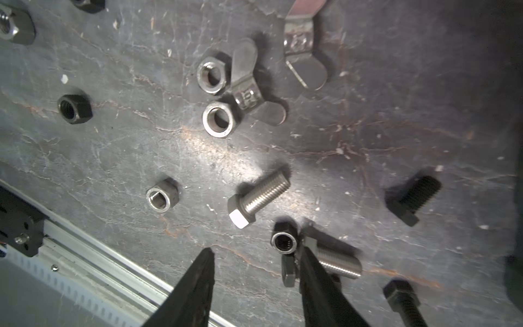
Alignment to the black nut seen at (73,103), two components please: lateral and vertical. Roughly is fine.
Needs 15 centimetres to the left and 6 centimetres up to point at the black nut seen at (73,103).
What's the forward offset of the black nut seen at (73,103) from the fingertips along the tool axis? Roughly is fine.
It's 9 centimetres.
